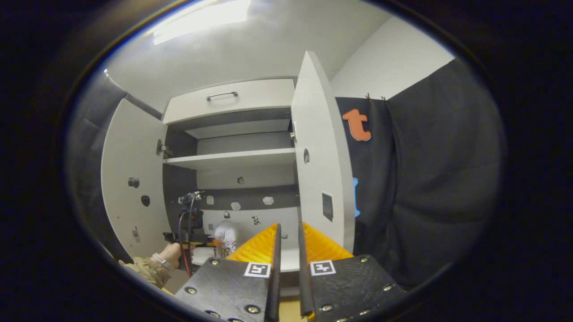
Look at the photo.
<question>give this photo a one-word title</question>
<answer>cabinet</answer>
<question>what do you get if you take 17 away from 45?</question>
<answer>28</answer>
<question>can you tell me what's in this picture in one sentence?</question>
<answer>a gripper with orange-yellow fingers points at a white cabinet with its doors open, with dark fabric hanging on the right and someone's hand visible at the lower left.</answer>
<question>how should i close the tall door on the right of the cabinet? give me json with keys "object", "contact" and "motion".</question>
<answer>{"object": "right cabinet door", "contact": "push on the door's outer face near its free edge", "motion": "swing it gently around its hinges until it shuts, keeping fingers clear of the gap"}</answer>
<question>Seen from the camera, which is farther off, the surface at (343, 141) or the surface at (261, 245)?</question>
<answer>The surface at (343, 141).</answer>
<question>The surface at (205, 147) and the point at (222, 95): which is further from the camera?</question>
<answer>The surface at (205, 147).</answer>
